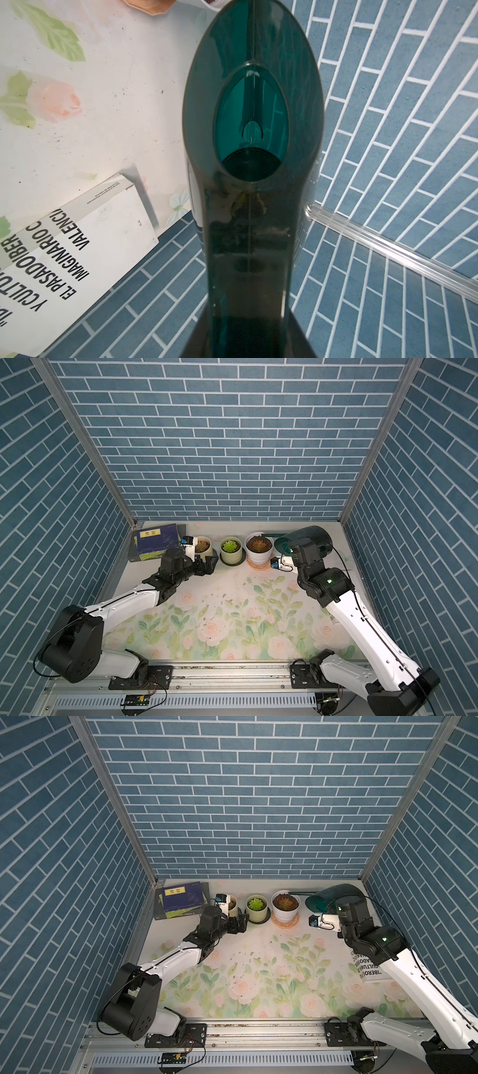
Give me the difference in range between pixel (174, 300) and the white booklet at pixel (44, 247), the first being farther. (in millimeters)

roughly 184 mm

Give me the difference in range between pixel (336, 77) and pixel (140, 164), the first being farther. (in millimeters)

roughly 71 mm

How far is it from pixel (380, 308) over to the white booklet at pixel (44, 247) in millimeters?

roughly 626 mm

Length of the straight line joining pixel (439, 119) and pixel (174, 300) in millimeters?

roughly 633 mm

what depth is pixel (439, 119) at
(in millimeters)

roughly 384 mm

I'd like the distance from the camera to pixel (422, 120). (in millimeters)

roughly 397 mm

How far away does pixel (380, 308) sit from the point where this was shot in millimeters?

roughly 445 mm

Give me the range from the camera to pixel (168, 279). (in millimeters)

roughly 462 mm

